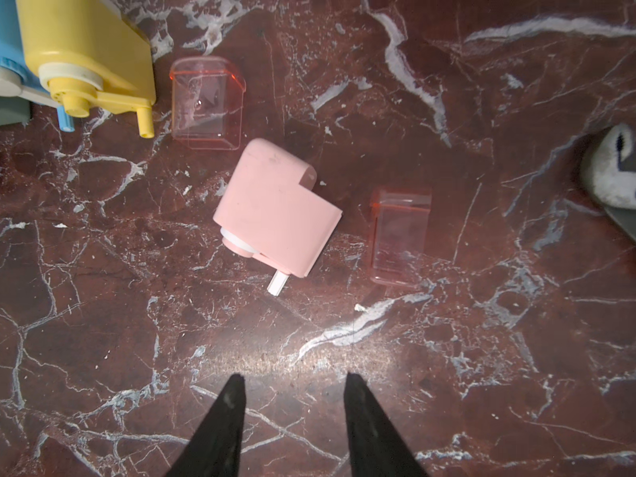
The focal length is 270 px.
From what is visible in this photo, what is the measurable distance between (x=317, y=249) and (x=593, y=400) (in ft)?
0.75

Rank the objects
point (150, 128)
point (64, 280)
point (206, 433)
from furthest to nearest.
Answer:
point (64, 280) > point (150, 128) > point (206, 433)

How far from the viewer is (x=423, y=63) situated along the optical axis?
21.4cm

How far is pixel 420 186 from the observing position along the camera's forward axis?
219 millimetres

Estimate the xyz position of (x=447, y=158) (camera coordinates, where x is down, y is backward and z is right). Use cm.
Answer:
(-5.8, -21.6, 9.9)

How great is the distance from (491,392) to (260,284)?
7.81 inches

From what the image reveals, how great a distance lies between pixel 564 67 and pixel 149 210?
0.35 meters

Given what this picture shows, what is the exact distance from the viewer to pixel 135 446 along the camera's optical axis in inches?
9.86

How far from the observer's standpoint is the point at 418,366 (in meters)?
0.23

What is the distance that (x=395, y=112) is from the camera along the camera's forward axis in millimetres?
218

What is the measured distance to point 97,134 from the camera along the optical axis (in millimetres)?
240

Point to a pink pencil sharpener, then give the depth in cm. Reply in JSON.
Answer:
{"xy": [277, 210], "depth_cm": 17.3}

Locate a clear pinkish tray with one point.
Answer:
[399,235]

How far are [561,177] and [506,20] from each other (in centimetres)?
11.4

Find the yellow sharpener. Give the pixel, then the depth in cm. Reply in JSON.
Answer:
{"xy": [84, 54], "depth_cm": 16.2}

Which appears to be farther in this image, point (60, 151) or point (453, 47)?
point (60, 151)

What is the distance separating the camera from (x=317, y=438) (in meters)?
0.23

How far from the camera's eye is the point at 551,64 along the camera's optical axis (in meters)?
0.21

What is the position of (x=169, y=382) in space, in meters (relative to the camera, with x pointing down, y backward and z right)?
(0.128, -0.244, -0.142)

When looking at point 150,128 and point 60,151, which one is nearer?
point 150,128
